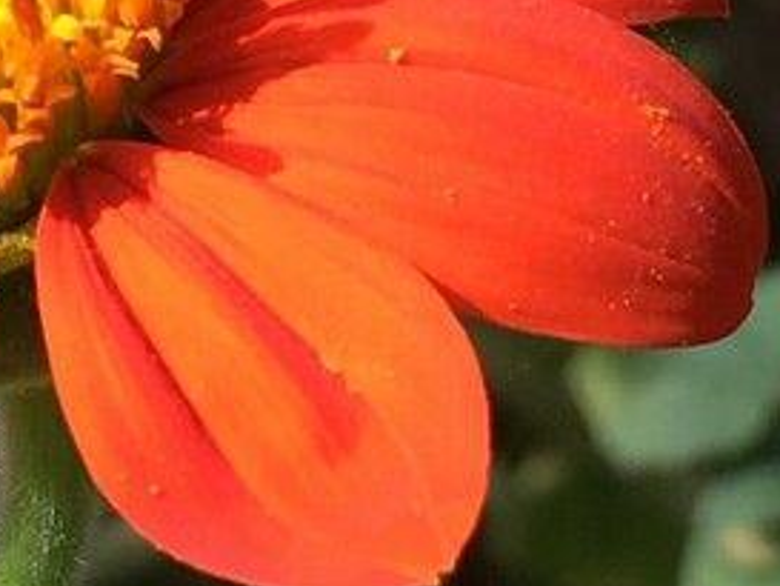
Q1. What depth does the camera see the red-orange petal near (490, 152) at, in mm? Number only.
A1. 196

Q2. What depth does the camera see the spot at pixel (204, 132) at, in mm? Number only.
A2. 205

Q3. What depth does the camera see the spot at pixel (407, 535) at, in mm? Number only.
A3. 187

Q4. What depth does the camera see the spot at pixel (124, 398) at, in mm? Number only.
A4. 192

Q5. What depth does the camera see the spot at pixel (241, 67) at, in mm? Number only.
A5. 209

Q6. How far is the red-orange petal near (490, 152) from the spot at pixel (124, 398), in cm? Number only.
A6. 1.9

